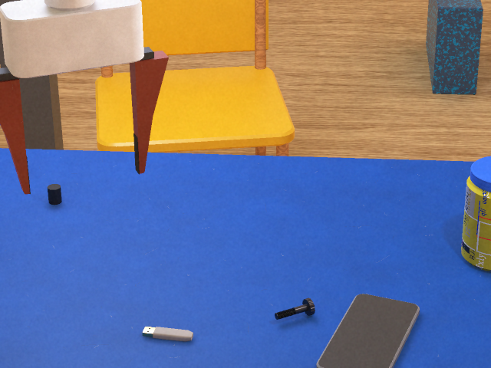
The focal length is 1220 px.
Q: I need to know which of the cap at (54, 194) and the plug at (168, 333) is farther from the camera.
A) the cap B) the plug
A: A
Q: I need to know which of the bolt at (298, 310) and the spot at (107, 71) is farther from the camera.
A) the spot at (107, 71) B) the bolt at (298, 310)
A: A
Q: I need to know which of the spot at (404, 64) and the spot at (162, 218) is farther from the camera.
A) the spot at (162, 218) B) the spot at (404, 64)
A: B
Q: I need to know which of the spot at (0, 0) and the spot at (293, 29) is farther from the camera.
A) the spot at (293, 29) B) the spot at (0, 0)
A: A
